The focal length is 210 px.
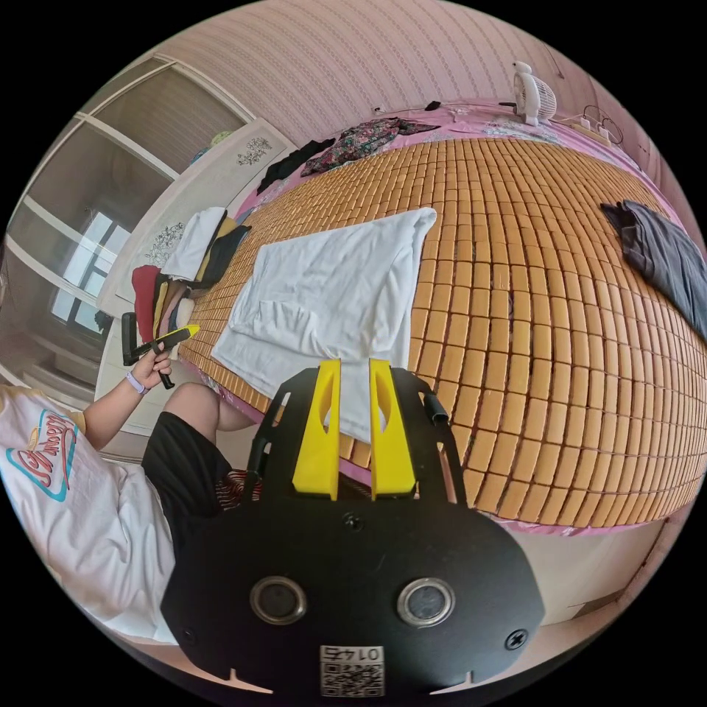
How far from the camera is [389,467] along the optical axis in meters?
0.062

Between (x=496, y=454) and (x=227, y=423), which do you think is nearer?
(x=496, y=454)

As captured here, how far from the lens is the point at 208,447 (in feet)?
1.364

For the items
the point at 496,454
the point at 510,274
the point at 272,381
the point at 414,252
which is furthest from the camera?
the point at 272,381

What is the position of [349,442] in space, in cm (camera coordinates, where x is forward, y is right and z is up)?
(23.3, -0.3, -9.8)

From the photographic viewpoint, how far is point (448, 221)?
0.880 ft

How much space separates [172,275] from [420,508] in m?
0.952

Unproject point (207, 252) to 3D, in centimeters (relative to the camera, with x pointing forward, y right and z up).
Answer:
(63.6, -57.0, 41.9)

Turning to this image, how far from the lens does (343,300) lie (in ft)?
0.993

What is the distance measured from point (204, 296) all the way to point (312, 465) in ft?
3.269

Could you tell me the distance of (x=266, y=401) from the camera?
32.8 cm

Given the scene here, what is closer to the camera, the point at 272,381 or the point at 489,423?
the point at 489,423

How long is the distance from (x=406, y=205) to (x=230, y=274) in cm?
64.6

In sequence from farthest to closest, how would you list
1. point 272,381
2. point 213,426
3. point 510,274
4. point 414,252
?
point 213,426 → point 272,381 → point 414,252 → point 510,274

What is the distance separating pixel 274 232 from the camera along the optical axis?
57.9cm

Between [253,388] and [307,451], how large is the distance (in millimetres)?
330

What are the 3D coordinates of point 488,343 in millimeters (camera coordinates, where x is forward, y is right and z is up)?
(193, 147, 17)

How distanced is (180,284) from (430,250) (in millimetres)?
989

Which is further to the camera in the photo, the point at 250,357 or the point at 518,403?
the point at 250,357

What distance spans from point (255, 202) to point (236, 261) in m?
0.747

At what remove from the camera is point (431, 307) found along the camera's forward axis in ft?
0.776

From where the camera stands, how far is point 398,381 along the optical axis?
0.098 m

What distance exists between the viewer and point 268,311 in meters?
0.397
